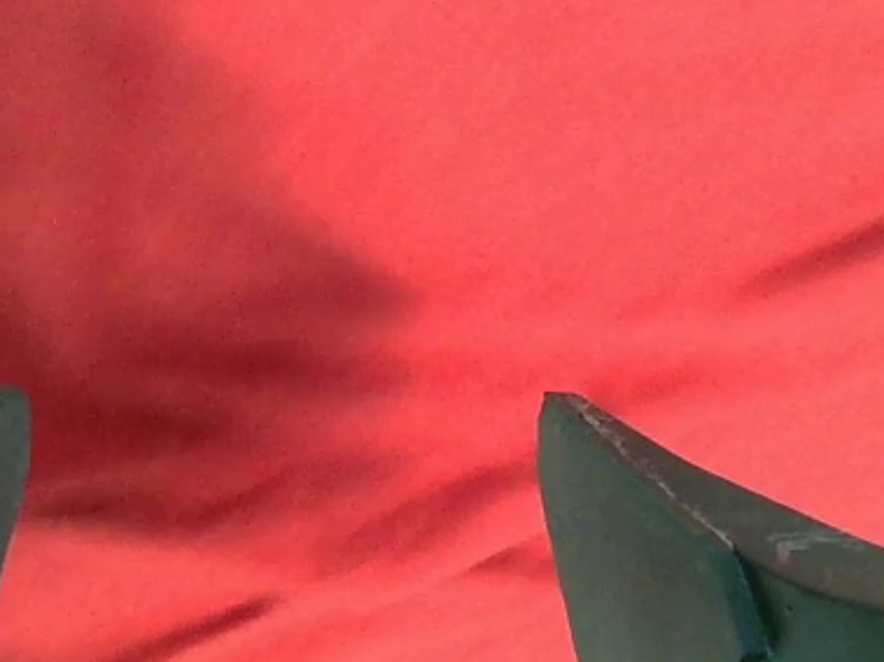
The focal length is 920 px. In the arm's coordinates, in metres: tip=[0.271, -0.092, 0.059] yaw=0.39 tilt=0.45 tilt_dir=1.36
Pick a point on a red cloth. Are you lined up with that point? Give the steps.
Red cloth: at (290, 106)
Going straight down, the gripper lands at: (234, 299)
Gap right in the picture ≈ 0.012 m
Gap up in the picture ≈ 0.039 m
Picture right, in the arm's axes = (cos(yaw), sin(yaw)) = (cos(0.39), sin(0.39)) = (0.925, 0.380)
Picture up, in the arm's axes = (-sin(yaw), cos(yaw)) = (-0.380, 0.925)
Move = gap right × picture right + gap up × picture up = 0.012 × (0.925, 0.380) + 0.039 × (-0.380, 0.925) = (-0.004, 0.041) m
New position = tip + move = (0.271, -0.092) + (-0.004, 0.041) = (0.267, -0.051) m
Distance to move = √((-0.004)² + 0.041²) = 0.041 m
Lined up (within 0.02 m)? 0.041 ≥ 0.02, so no
